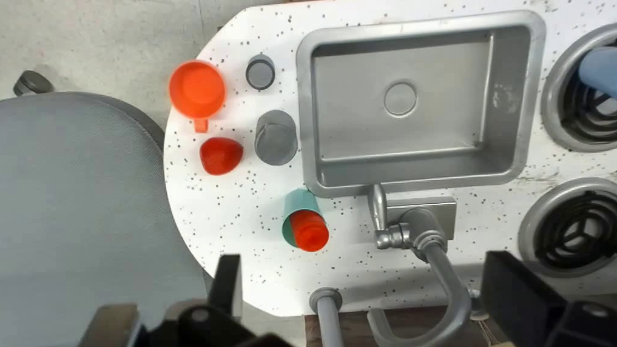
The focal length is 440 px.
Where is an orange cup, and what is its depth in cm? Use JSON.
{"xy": [198, 93], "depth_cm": 43.9}
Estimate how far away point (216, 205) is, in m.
0.53
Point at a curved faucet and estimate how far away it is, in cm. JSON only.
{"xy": [417, 234], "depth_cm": 46.9}
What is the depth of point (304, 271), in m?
0.56
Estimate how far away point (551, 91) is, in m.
0.46
